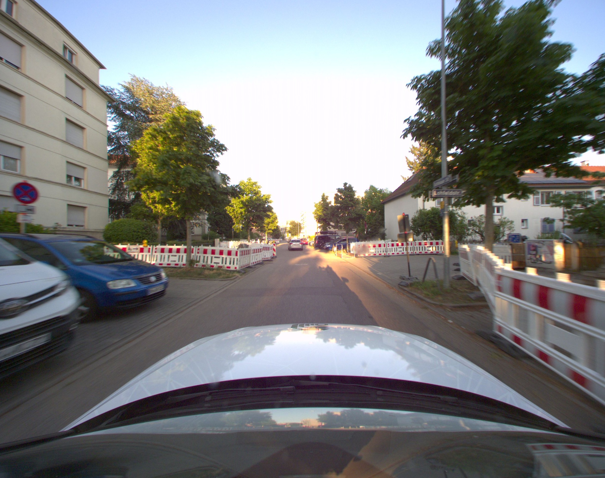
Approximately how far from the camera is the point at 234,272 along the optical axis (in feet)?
33.0

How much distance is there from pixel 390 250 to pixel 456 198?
13795 millimetres

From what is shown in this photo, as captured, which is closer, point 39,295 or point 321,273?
point 39,295

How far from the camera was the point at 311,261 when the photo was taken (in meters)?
15.0

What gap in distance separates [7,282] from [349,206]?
22712mm

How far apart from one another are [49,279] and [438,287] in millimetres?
7170

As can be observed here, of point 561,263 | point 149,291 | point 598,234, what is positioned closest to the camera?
point 149,291

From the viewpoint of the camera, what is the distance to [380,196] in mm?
34303

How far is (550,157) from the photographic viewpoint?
234 inches

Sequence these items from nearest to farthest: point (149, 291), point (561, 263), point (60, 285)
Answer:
point (60, 285)
point (149, 291)
point (561, 263)

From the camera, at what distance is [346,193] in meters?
22.4

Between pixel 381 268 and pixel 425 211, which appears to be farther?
pixel 425 211

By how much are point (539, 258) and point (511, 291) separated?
8992mm

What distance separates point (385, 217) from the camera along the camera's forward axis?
97.8 feet

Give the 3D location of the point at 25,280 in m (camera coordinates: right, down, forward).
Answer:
(-3.12, 0.47, 2.50)

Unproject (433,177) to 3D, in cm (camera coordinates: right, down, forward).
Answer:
(442, -209, 792)

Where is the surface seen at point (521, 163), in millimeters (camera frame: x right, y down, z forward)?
(5896, -2020, 6224)

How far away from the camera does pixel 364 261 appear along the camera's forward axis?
1473cm

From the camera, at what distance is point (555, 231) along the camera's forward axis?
18.8 m

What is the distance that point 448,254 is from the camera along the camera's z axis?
20.3 ft

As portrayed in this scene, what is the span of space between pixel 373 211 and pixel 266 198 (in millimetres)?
16494

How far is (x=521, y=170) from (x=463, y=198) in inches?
88.0
